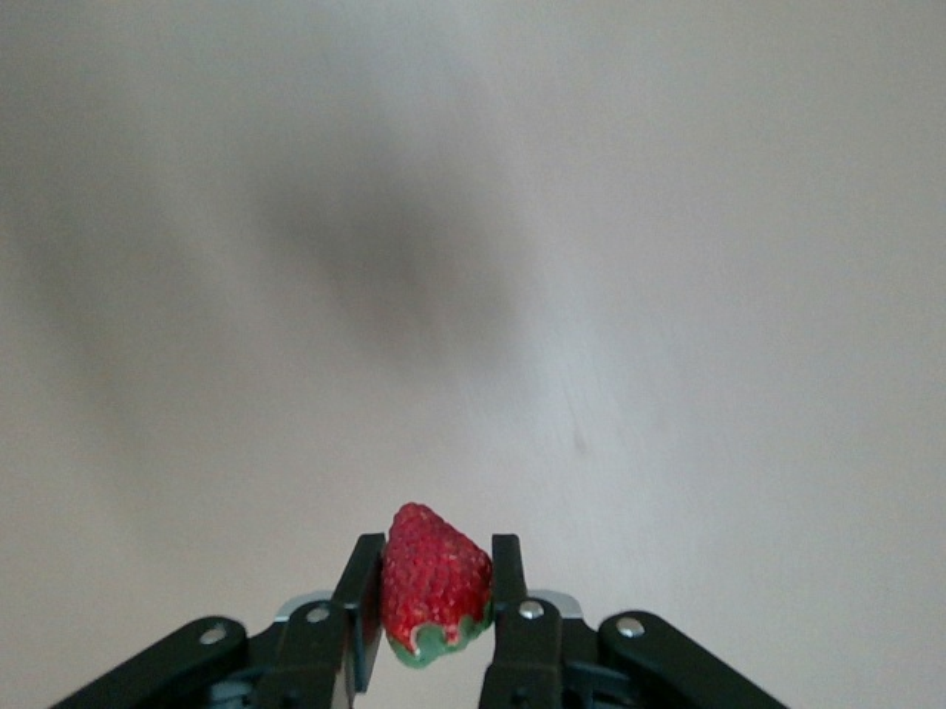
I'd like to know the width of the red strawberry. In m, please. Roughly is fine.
About 0.03 metres
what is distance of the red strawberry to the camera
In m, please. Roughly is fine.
About 0.13 metres
